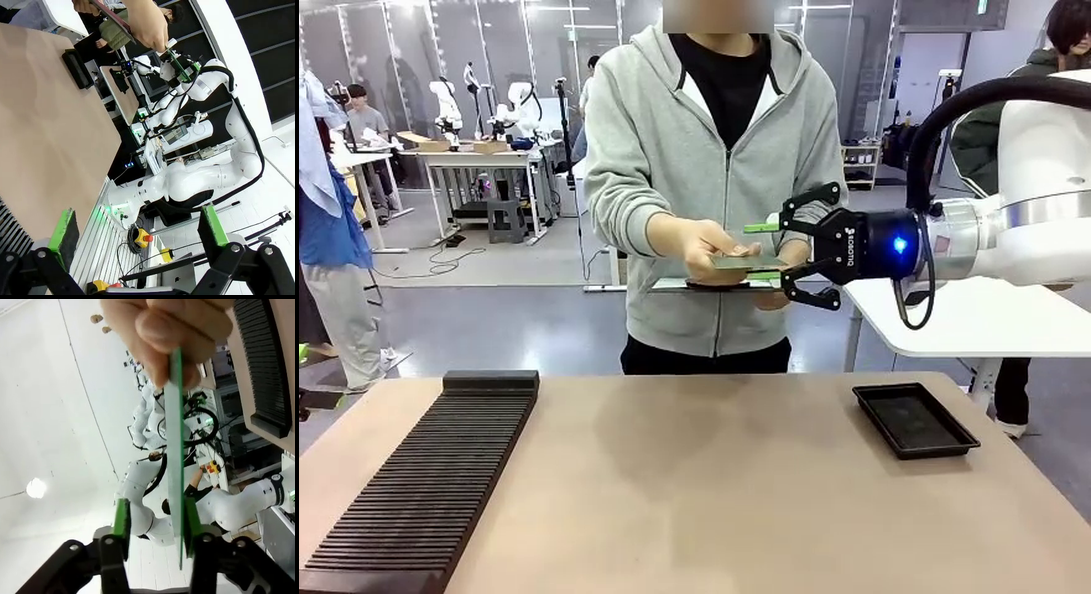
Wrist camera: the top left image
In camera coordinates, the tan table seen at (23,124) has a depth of 0.44 metres.
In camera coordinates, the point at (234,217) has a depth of 3.25 metres.
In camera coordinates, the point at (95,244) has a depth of 0.78 metres.
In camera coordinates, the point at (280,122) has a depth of 4.86 metres.
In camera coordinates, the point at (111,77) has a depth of 2.04 metres.
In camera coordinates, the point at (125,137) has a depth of 2.11 metres.
